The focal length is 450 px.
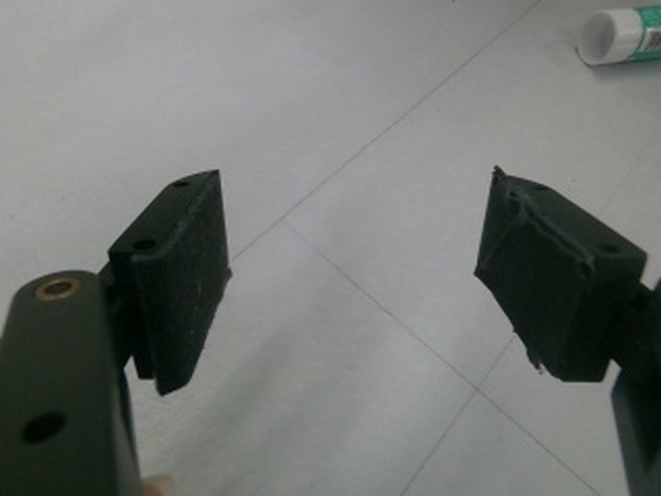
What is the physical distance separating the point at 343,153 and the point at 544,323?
0.401 ft

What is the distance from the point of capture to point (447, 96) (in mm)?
213

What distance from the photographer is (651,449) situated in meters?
0.066

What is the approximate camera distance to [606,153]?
0.675 ft

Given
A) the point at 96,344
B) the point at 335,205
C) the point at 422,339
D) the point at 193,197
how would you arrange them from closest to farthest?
the point at 96,344
the point at 193,197
the point at 422,339
the point at 335,205

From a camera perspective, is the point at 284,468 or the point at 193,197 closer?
the point at 193,197

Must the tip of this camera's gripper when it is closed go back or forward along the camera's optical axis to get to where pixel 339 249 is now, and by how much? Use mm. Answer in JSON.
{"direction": "forward", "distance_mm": 62}

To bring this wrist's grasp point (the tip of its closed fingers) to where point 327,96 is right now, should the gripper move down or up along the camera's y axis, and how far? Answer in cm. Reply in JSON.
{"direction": "up", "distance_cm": 6.5}

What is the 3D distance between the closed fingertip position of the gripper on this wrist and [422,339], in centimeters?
6.7

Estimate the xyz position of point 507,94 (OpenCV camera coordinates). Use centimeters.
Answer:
(8.6, -7.5, 21.8)

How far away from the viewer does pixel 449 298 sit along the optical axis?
16.5cm

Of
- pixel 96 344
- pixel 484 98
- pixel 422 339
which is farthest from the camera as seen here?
pixel 484 98

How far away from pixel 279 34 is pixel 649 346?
208mm

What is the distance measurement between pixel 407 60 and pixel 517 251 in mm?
157

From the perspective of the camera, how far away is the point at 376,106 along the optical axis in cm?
20.6

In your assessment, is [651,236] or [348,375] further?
[651,236]

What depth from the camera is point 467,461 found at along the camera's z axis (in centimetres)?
14.0

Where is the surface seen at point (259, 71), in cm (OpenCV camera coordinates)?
(-3.3, -8.3, 20.8)

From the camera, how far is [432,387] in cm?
14.9

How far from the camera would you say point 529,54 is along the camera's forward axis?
23.3 centimetres

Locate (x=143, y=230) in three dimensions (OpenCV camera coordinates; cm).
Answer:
(-3.5, -0.3, 8.4)

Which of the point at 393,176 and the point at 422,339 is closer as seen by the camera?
the point at 422,339

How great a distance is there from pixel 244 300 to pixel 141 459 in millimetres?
57

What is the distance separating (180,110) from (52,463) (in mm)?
170

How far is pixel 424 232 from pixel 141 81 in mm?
141

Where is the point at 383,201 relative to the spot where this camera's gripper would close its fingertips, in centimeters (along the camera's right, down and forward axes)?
(1.8, -1.4, 7.4)

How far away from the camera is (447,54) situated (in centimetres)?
22.7
